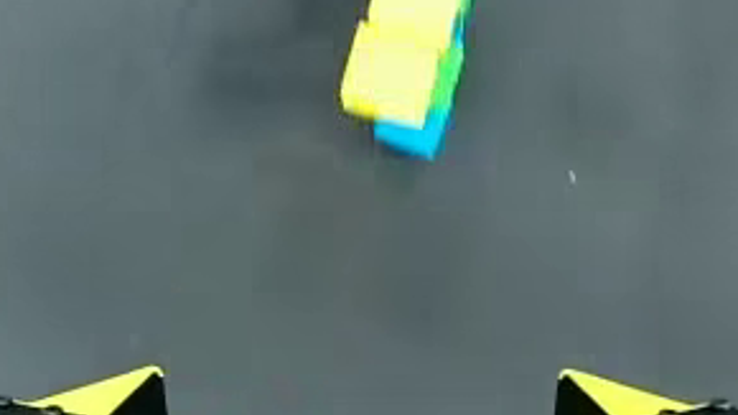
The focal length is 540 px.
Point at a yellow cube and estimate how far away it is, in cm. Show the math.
Location: (388, 82)
Edge pixels: (346, 65), (430, 86)
Size in the image = sqrt((430 - 346)**2 + (86 - 65)**2) = 87 px
True size ~ 3.2 cm
Depth = focal length * true size / size in the image = 540 * 3.2 / 87 = 19.9 cm
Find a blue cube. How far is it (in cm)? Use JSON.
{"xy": [421, 143], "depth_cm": 25.4}
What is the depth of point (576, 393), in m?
0.100
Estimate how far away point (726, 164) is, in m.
0.258
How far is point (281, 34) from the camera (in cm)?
29.2
